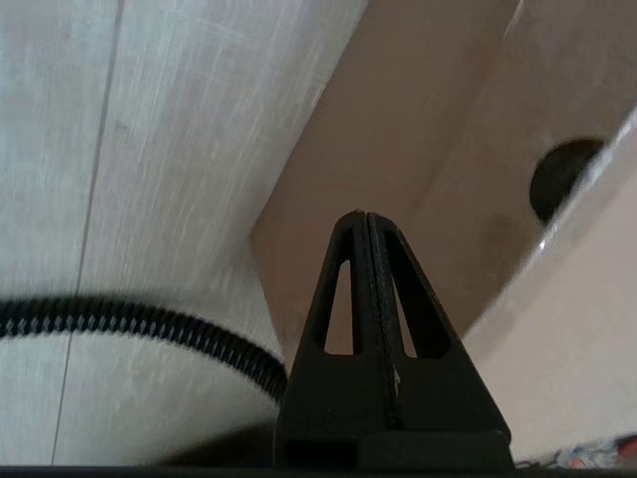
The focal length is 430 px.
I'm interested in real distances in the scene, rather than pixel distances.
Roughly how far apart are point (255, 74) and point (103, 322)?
0.579 ft

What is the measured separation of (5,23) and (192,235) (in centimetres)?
13.3

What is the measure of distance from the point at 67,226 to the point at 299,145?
0.14 metres

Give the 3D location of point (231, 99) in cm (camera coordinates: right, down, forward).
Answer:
(-4.3, -6.9, 21.7)

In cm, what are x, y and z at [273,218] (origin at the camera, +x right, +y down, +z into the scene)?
(-2.6, -1.2, 25.6)

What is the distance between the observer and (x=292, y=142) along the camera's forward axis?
24.4 cm

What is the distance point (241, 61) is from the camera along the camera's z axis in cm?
20.6

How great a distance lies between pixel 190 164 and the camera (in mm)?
234

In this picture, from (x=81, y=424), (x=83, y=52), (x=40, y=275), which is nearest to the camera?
(x=83, y=52)

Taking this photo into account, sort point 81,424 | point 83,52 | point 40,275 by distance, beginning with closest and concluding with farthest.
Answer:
1. point 83,52
2. point 40,275
3. point 81,424

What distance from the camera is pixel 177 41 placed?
7.55 inches

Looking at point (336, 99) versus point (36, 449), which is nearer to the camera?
point (336, 99)

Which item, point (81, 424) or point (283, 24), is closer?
point (283, 24)

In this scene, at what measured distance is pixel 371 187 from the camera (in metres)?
0.19

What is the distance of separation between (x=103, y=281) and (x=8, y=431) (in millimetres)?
194

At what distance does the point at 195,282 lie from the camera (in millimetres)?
293

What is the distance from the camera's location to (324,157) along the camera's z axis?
222 mm

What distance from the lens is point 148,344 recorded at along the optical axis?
325 millimetres

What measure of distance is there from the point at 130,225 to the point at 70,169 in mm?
45

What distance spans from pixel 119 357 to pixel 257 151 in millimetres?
200

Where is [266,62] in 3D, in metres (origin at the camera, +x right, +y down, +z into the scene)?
(-0.025, -0.085, 0.210)

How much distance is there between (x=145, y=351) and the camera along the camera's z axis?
0.33 metres
